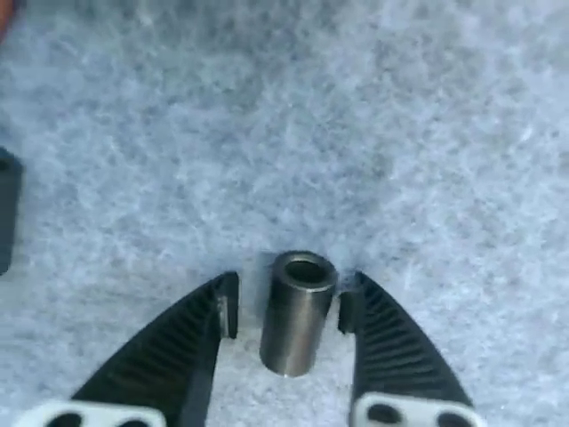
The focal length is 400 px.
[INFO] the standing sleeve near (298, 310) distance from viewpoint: 11 cm.
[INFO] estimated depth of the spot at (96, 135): 10 cm.
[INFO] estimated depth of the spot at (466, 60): 9 cm.
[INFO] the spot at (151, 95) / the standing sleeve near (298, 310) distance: 7 cm.
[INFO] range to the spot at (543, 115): 9 cm.
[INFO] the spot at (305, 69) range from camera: 9 cm.
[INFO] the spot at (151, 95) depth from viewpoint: 10 cm.
